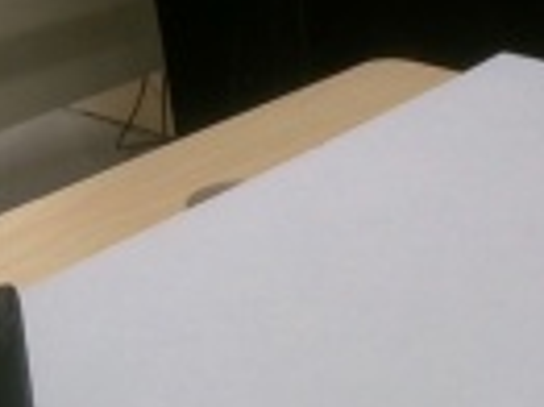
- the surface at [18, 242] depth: 1.5 ft.
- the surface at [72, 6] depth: 5.9 ft.
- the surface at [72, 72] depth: 6.0 ft.
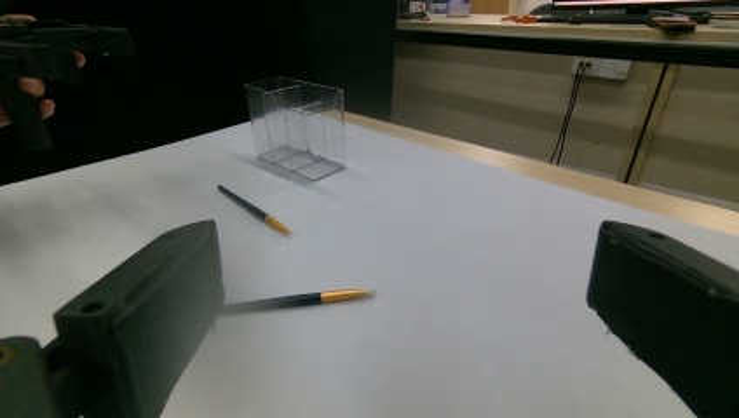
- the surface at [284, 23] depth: 3.3 ft.
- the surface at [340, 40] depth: 3.9 ft.
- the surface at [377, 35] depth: 4.3 ft.
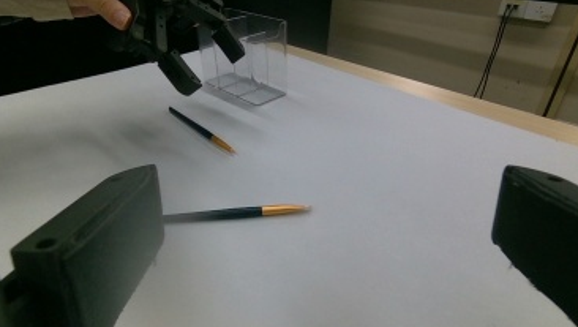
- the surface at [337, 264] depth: 0.8 ft.
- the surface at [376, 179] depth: 1.1 ft.
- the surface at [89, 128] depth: 1.4 ft.
